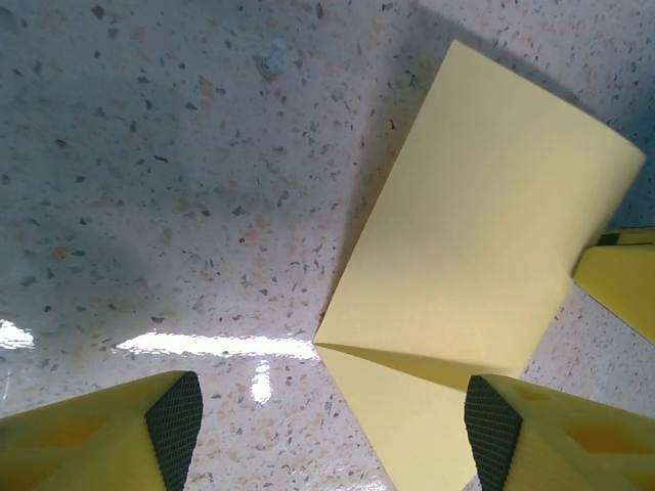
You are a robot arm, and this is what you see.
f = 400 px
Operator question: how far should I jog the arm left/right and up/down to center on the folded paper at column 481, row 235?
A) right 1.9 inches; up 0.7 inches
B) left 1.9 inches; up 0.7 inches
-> A)
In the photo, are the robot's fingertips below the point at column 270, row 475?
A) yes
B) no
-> B)
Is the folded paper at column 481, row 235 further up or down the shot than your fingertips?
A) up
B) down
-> A)
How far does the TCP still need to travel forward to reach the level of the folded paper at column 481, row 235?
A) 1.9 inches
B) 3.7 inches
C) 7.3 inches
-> A)
